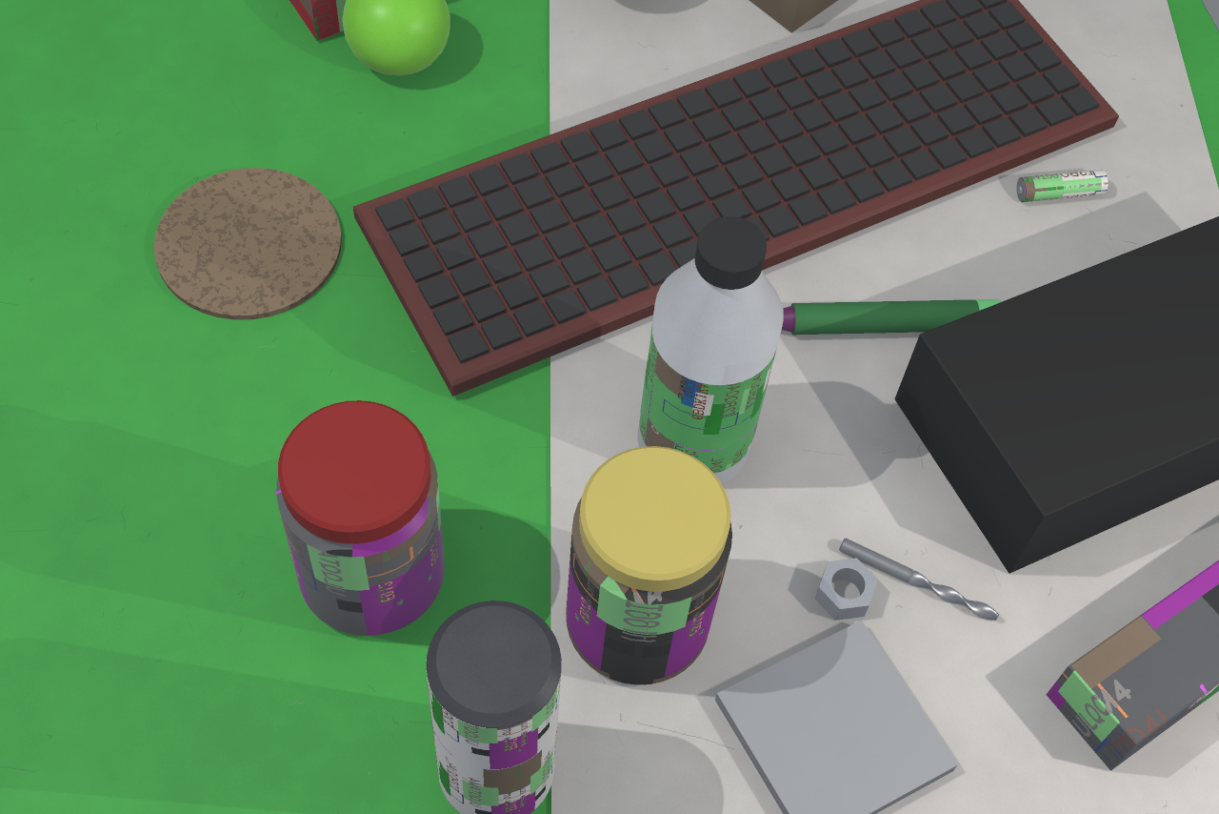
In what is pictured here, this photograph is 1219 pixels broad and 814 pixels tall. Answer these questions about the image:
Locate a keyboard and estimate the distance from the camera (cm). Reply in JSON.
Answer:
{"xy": [709, 152], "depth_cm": 92.0}

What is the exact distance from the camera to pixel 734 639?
2.573 ft

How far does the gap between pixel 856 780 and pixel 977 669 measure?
8.8 centimetres

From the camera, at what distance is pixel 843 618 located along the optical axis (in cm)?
79.1

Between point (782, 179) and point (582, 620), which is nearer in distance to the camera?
point (582, 620)

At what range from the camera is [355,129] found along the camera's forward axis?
94.0cm

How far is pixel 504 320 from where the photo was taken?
853 millimetres

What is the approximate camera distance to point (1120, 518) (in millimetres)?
818

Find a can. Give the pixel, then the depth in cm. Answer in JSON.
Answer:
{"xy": [494, 707], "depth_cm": 61.9}

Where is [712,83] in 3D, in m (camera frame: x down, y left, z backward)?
(-0.190, -0.061, -0.952)

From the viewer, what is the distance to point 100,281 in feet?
2.871

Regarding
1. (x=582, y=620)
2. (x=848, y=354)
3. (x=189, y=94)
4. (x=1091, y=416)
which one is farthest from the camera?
(x=189, y=94)

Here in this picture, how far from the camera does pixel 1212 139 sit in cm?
97.1

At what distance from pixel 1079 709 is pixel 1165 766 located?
5.1 centimetres

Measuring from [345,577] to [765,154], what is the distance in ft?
1.195

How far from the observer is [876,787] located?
0.740 metres

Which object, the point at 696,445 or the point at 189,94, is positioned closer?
the point at 696,445

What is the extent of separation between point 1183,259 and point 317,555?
0.468 metres

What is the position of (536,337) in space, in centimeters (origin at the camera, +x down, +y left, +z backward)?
(-3.6, 3.8, -85.2)
